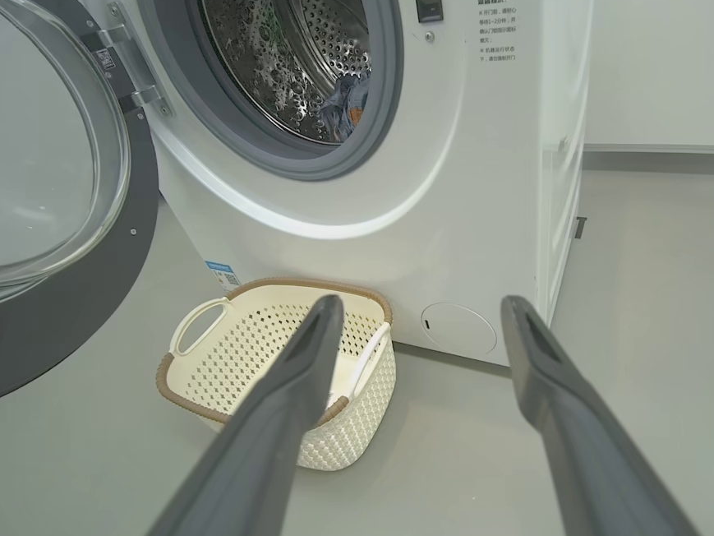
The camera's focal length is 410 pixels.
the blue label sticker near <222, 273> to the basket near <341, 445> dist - 410 mm
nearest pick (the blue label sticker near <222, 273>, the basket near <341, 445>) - The basket
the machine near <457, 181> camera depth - 415 mm
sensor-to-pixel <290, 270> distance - 643 mm
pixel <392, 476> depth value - 494 mm
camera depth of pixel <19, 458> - 686 mm
